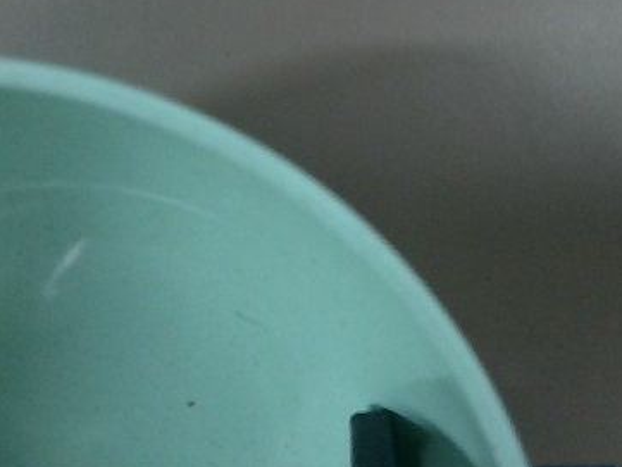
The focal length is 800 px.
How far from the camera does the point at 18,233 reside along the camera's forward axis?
6.10 inches

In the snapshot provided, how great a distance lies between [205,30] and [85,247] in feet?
0.16

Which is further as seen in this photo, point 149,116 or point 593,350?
point 593,350

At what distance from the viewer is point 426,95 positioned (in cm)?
15.6

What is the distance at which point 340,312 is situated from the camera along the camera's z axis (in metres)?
0.15

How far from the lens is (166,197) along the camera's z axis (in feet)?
0.49

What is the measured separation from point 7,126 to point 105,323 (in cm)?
4.4

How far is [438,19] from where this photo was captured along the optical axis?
6.01 inches

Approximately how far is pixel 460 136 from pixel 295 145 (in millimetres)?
33

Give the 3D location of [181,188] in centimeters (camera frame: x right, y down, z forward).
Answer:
(-2.4, -0.8, 15.0)

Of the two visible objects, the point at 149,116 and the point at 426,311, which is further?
the point at 426,311

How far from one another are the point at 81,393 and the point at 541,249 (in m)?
0.10

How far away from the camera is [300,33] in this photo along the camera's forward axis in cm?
15.5

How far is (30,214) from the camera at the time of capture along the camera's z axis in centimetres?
15.3

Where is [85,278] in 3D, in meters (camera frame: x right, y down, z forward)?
(-0.043, 0.008, 0.158)

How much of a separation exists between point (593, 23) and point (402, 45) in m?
0.04

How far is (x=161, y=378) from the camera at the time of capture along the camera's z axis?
0.16 m

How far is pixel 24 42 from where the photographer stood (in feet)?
0.52

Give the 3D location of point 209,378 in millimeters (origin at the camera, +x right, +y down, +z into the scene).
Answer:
(-20, 28, 161)

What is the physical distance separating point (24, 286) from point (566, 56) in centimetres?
11.4
